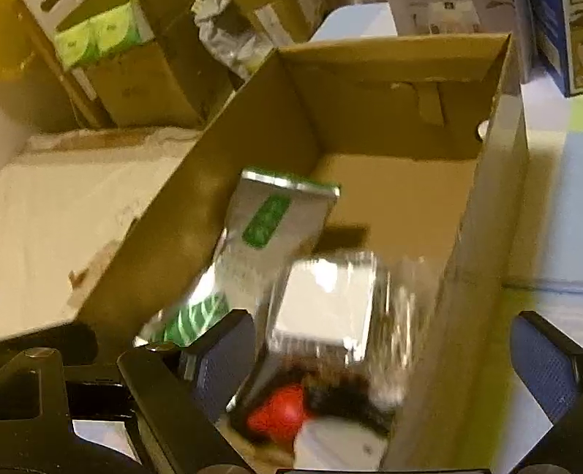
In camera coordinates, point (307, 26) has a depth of 1148 millimetres.
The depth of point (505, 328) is 348 millimetres.
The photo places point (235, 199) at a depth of 416 millimetres.
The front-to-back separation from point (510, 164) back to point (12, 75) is 1015 millimetres.
